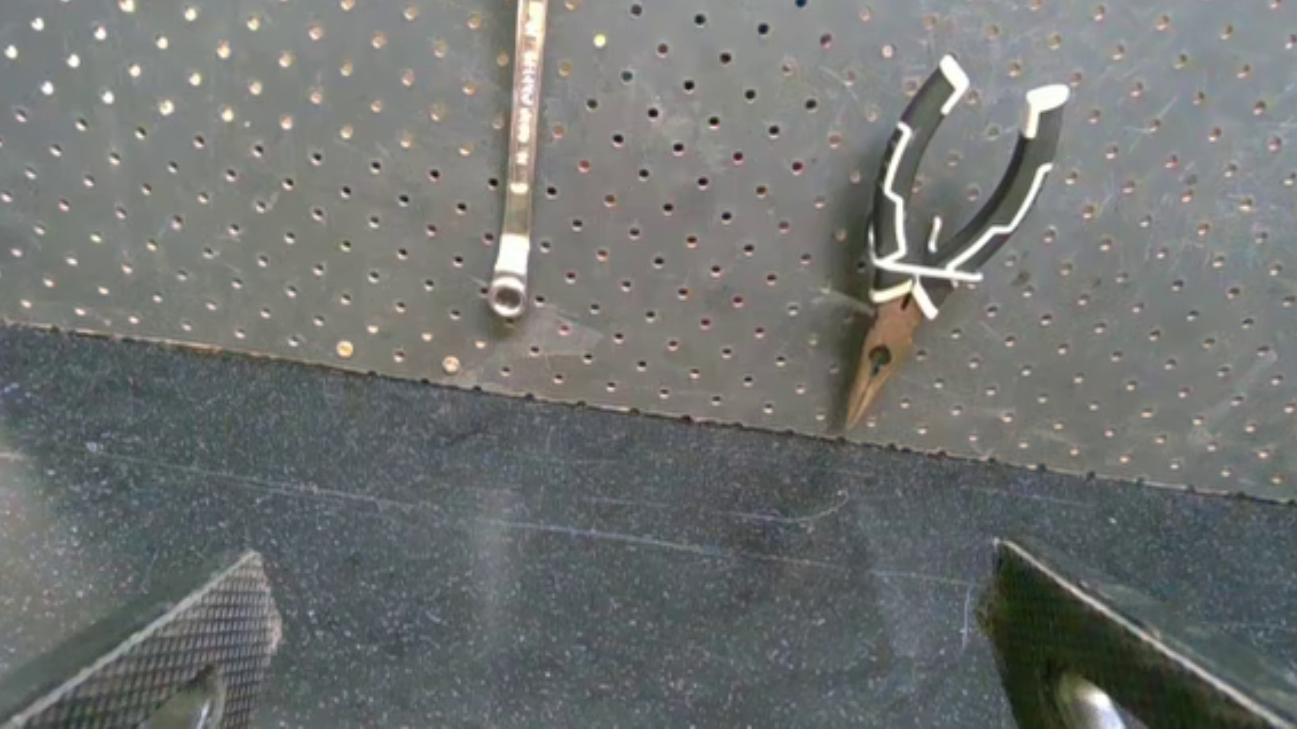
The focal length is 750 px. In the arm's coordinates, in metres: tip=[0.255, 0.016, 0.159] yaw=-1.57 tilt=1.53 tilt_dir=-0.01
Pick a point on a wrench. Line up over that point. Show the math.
Wrench: pixel (519, 111)
Where the gripper would land: below the picture
Gap right in the picture ~ -0.054 m
Gap up in the picture ~ 0.241 m
Picture right, in the arm's axes = (cos(yaw), sin(yaw)) = (cos(-1.57), sin(-1.57)) = (0.001, -1.000)
Picture up, in the arm's axes = (-sin(yaw), cos(yaw)) = (1.000, 0.001)
Move = gap right * picture right + gap up * picture up = -0.054 * (0.001, -1.000) + 0.241 * (1.000, 0.001) = (0.241, 0.054) m
New position = tip + move = (0.255, 0.016) + (0.241, 0.054) = (0.496, 0.070) m
Length of the move = sqrt(0.241**2 + 0.054**2) = 0.247 m
Already lined up (within 0.02 m)? 0.247 >= 0.02, so no
